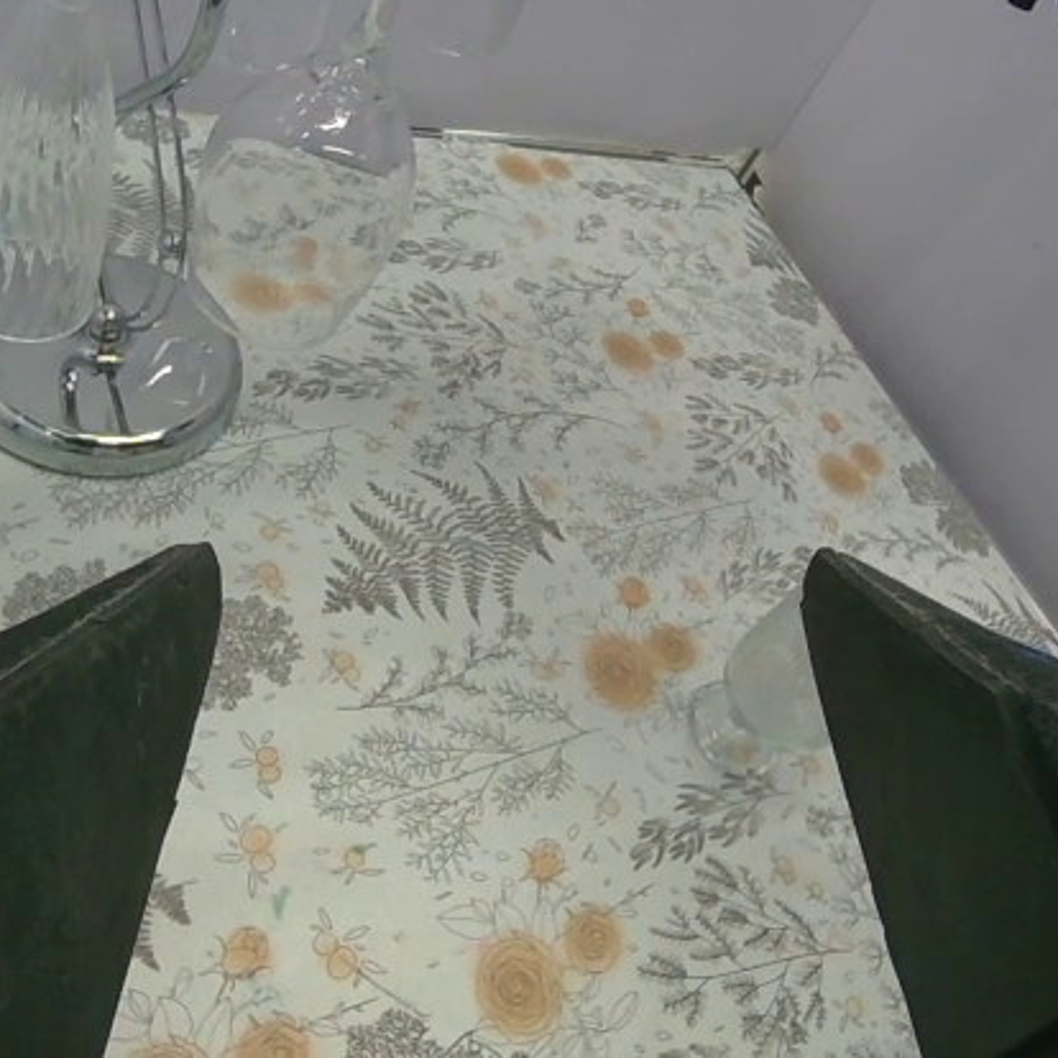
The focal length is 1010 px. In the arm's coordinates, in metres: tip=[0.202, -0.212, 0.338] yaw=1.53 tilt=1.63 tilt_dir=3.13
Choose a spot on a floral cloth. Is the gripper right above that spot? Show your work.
Floral cloth: at (499, 522)
Spot straight below the gripper: (155, 1054)
Gap right in the image ≈ 0.123 m
Gap up in the image ≈ 0.281 m
Image right, in the arm's axes = (cos(yaw), sin(yaw)) = (cos(1.53), sin(1.53)) = (0.041, 0.999)
Image up, in the arm's axes = (-sin(yaw), cos(yaw)) = (-0.999, 0.041)
Move = gap right × image right + gap up × image up = 0.123 × (0.041, 0.999) + 0.281 × (-0.999, 0.041) = (-0.276, 0.134) m
New position = tip + move = (0.202, -0.212) + (-0.276, 0.134) = (-0.074, -0.078) m
Length of the move = √((-0.276)² + 0.134²) = 0.307 m
Lined up (within 0.02 m)? 0.307 ≥ 0.02, so no
